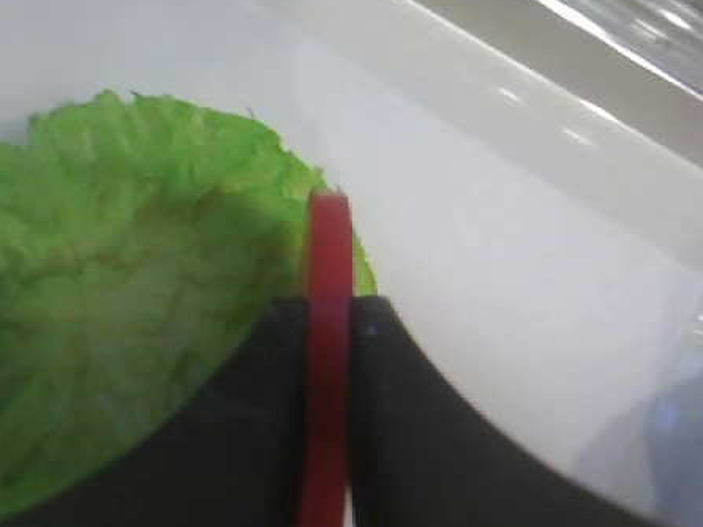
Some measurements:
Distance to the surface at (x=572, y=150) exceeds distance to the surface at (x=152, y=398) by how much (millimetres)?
around 45mm
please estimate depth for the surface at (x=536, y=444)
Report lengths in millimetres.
around 237mm
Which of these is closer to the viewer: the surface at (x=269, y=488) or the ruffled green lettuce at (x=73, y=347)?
the surface at (x=269, y=488)
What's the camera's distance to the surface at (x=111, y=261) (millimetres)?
around 187mm
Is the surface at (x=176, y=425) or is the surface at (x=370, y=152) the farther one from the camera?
the surface at (x=370, y=152)
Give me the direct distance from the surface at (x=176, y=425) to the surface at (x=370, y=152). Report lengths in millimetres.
around 152mm
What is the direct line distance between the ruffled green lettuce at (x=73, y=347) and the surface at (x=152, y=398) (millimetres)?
around 23mm
